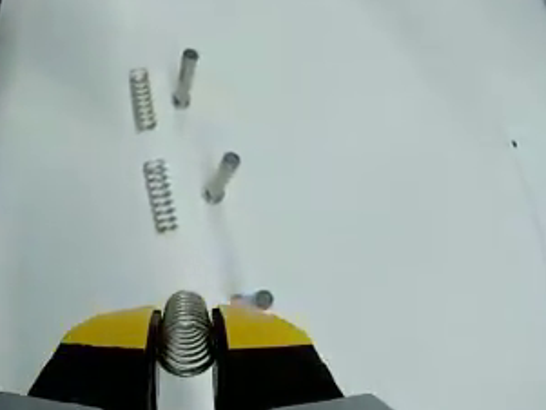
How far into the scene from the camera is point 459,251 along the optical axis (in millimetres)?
346

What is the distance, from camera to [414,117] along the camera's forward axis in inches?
15.22

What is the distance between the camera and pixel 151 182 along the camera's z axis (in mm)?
269

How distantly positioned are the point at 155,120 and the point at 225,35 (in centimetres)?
12.5

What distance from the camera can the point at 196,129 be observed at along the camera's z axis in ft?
0.975

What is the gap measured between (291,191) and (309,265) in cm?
6.0

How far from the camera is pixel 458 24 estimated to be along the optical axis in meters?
0.508

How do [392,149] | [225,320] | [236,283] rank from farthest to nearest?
1. [392,149]
2. [236,283]
3. [225,320]

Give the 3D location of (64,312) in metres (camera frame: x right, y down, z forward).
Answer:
(-0.131, 0.076, 0.219)

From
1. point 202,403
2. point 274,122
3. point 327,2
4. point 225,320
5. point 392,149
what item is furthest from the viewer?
point 327,2

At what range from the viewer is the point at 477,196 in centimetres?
38.1

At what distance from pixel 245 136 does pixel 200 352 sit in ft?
0.732

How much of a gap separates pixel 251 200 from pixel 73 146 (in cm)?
14.2

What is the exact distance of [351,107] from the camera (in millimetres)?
359

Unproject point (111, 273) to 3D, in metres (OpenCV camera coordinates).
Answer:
(-0.105, 0.048, 0.239)

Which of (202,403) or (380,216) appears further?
(380,216)

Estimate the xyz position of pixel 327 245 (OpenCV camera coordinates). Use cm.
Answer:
(4.3, 3.2, 29.9)

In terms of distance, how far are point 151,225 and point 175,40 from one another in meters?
0.178

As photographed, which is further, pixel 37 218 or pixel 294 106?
pixel 294 106

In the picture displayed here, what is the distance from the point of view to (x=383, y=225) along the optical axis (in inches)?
12.76

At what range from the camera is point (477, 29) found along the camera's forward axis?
1.730ft

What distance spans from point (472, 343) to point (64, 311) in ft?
1.146

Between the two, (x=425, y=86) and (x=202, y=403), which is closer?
(x=202, y=403)
